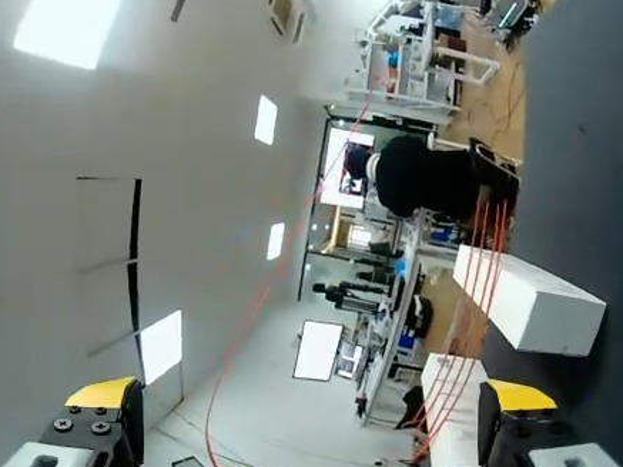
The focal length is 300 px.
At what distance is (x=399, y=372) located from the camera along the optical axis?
3680 millimetres

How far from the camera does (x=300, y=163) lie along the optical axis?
17.886 feet

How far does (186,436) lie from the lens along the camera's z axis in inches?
89.32

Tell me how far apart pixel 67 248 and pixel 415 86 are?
4601 mm

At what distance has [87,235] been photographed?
1482mm

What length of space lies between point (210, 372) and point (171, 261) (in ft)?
6.084

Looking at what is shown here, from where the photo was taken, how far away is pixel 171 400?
8.525 feet

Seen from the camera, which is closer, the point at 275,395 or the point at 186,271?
the point at 186,271

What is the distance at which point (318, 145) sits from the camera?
19.961 feet

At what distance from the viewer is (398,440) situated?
8.560 feet

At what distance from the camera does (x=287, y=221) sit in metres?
5.407

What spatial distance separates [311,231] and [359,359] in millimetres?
3250

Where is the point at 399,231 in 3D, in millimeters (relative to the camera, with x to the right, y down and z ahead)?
(1113, -36, 3684)

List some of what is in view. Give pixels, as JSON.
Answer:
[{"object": "tape strands", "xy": [491, 281]}]

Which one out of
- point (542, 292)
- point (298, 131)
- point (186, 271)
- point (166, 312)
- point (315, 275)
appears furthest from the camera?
point (315, 275)

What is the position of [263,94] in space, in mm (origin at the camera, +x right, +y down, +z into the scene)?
(-603, -1756, 3468)

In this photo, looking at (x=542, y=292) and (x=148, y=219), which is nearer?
(x=542, y=292)

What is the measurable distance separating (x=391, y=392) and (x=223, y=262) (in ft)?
8.953
